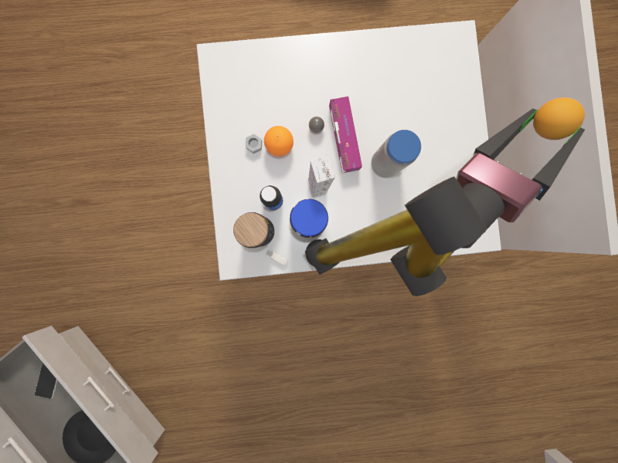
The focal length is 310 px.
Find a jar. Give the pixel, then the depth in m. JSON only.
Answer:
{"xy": [309, 217], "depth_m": 0.644}

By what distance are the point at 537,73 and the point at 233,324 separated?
1.50m

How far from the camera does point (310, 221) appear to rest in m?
0.64

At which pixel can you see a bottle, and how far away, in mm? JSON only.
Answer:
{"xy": [271, 197], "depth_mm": 668}

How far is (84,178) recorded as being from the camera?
1576mm

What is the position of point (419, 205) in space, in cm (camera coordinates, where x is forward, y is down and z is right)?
(29.1, -2.4, 10.2)

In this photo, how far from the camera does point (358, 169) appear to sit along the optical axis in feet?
2.55

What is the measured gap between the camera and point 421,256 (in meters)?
0.36

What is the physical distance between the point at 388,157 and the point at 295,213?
0.753 ft

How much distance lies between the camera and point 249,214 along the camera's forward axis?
0.64m

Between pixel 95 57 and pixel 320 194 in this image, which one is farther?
pixel 95 57

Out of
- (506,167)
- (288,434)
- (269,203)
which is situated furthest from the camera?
(288,434)

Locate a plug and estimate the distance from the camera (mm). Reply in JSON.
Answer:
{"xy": [277, 258], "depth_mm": 770}

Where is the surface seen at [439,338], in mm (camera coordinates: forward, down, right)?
(1604, 548, 666)

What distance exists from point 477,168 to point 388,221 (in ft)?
0.61

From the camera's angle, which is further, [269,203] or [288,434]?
[288,434]

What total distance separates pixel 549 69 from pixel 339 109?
1.550 ft

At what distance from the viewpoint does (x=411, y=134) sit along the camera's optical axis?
0.65 m

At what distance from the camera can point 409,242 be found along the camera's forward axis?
348 mm

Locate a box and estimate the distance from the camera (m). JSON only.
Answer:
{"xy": [320, 175], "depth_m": 0.596}

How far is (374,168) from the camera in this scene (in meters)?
0.78
